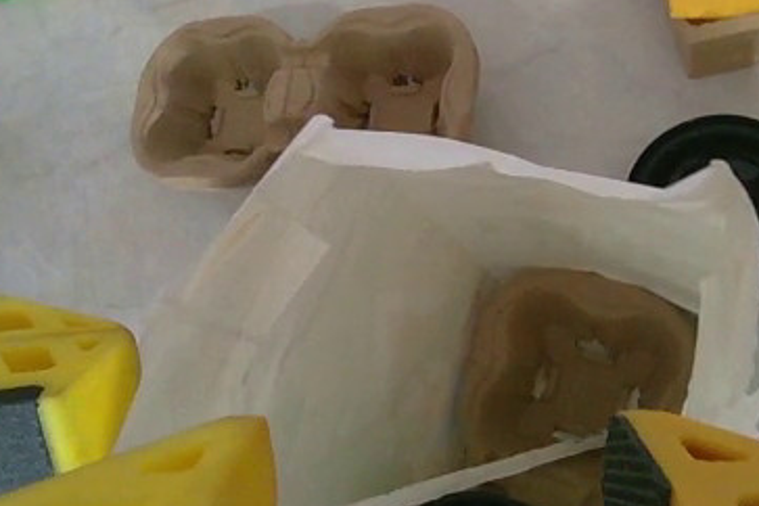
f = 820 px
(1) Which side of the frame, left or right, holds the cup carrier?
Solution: right
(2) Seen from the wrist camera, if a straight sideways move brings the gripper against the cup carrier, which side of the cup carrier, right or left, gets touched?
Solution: left
